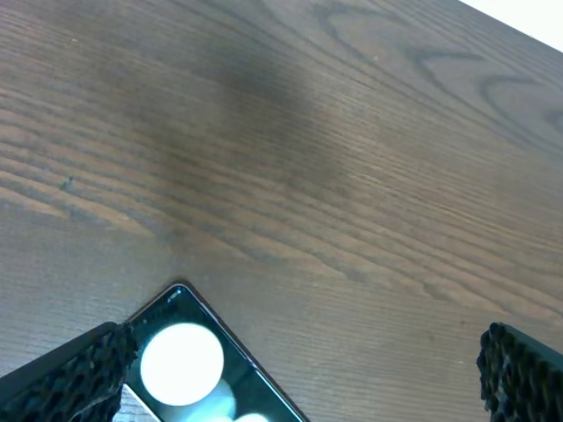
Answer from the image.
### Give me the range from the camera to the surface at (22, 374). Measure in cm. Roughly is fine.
roughly 7 centimeters

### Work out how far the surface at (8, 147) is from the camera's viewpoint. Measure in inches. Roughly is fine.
roughly 11 inches

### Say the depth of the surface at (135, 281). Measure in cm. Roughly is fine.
roughly 28 centimeters

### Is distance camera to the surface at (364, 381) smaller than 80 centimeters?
yes

